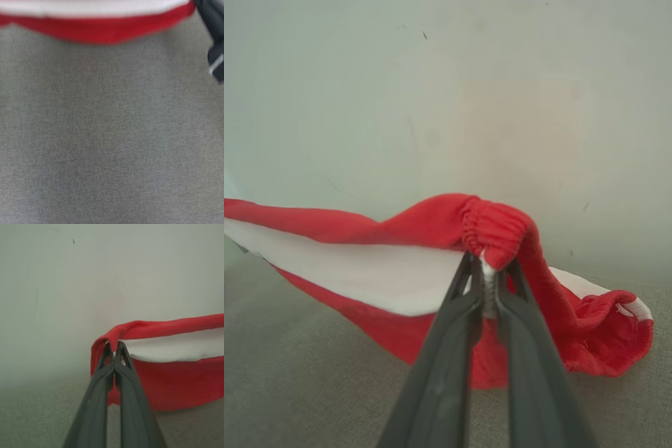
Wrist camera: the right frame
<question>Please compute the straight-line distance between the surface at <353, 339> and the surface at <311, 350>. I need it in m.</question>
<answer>Approximately 0.032 m.</answer>
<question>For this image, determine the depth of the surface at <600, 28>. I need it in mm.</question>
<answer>About 251 mm.</answer>
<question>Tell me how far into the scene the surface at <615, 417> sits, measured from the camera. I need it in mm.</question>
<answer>Close to 141 mm.</answer>
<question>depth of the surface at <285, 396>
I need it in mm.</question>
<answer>It's 214 mm away.</answer>
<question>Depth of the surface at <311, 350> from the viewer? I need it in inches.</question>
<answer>That's 9.3 in.</answer>
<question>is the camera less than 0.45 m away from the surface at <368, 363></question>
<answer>yes</answer>
